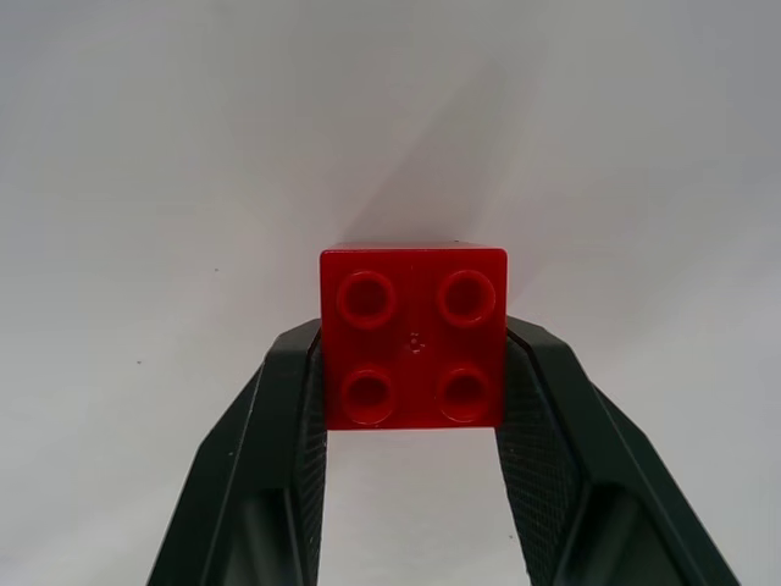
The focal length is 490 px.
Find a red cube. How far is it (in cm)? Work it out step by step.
Location: (414, 338)
Edges: (322, 339), (505, 336)
Size in pixels = √((505 − 322)² + (339 − 336)²) = 183 px
True size ≈ 3.1 cm
Distance from the camera = focal length × true size / size in pixels = 490 × 3.1 / 183 = 8.3 cm
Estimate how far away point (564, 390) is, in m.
0.068
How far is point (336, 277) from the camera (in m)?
0.080
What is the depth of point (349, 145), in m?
0.123
